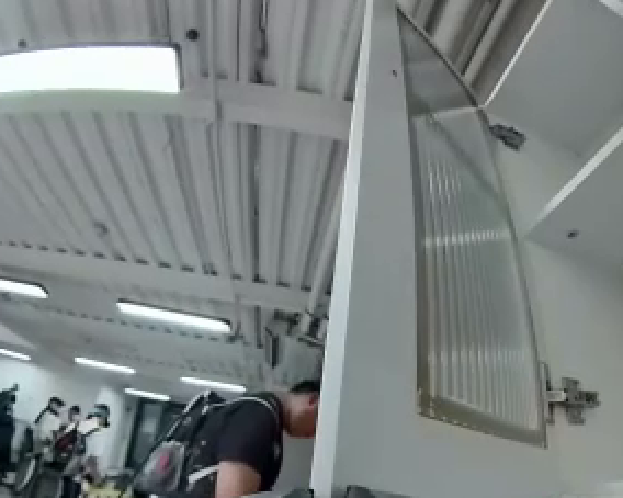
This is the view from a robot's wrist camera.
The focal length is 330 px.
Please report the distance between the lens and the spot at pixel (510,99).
1.8 feet
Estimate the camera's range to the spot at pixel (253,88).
5.3 feet
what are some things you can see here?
cabinet with a ribbed glass door, hinges, people, a backpack, ceiling lights
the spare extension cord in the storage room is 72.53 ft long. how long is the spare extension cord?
the spare extension cord is 72.53 ft long.
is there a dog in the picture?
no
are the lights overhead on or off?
on
